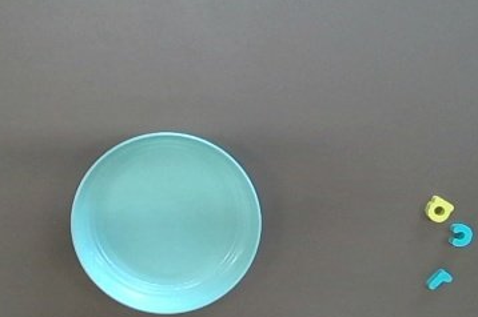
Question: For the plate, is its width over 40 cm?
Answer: No.

